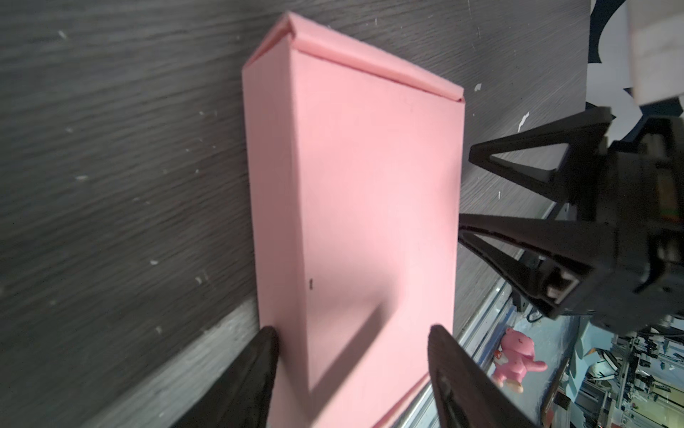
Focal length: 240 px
I need to know whether the box at (370, 185) is less than 86 mm from the hand's fingertips. (yes/no) Answer: Yes
